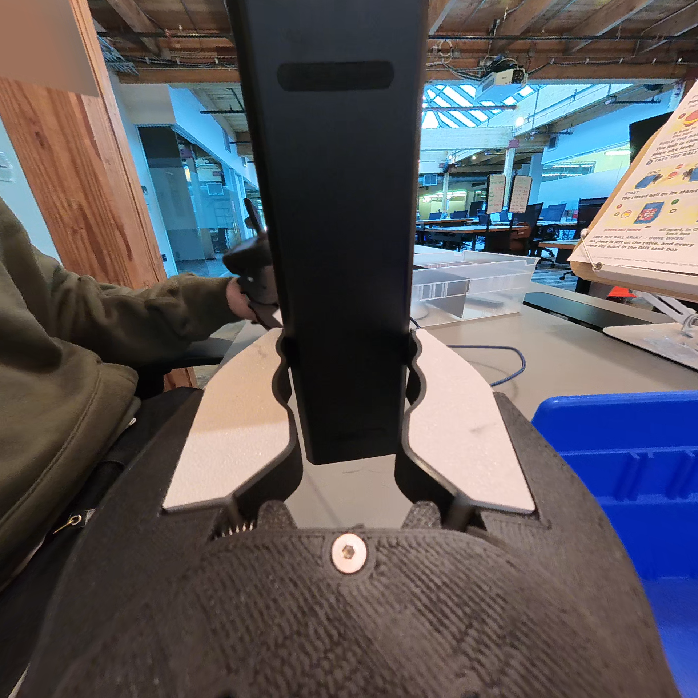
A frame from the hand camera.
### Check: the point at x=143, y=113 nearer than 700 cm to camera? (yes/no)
Yes

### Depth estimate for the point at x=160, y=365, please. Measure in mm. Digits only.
423

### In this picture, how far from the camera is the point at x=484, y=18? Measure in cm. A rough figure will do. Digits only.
403

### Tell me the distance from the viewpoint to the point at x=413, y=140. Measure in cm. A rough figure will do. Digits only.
8

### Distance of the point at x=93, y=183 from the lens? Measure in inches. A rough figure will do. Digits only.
28

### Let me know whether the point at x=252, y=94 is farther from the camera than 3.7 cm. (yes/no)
Yes

